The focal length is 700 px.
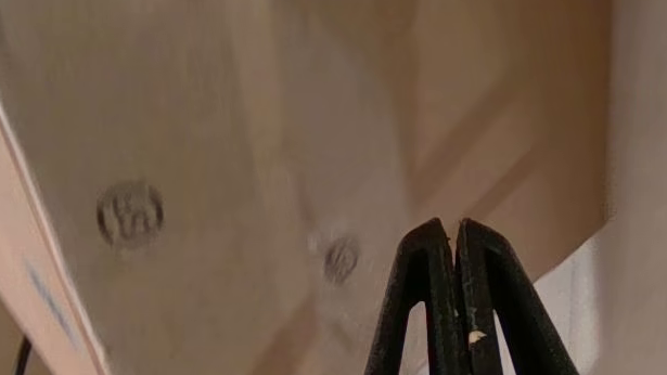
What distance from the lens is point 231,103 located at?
5.15 inches

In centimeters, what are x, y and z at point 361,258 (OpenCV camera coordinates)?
(0.7, 1.7, 16.5)

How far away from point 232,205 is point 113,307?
0.029 metres

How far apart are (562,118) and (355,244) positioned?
0.085 metres

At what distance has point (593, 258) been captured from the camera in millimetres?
270

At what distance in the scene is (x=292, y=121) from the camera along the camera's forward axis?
0.142m

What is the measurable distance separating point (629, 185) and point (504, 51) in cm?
8.8

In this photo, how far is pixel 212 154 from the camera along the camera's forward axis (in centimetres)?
13.1

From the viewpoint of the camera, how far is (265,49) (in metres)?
0.132

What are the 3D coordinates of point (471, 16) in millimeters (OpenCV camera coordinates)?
(32, -39, 167)

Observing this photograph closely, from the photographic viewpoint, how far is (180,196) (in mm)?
130

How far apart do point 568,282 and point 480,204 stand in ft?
0.392

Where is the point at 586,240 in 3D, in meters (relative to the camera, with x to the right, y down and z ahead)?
(0.092, 0.019, 0.248)

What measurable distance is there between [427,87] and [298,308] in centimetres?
5.9

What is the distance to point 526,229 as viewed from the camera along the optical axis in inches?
8.39

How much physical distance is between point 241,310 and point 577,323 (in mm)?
198

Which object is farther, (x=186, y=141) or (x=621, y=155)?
(x=621, y=155)

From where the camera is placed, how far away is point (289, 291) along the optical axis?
0.510 feet

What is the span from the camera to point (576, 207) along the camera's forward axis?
23.3 cm
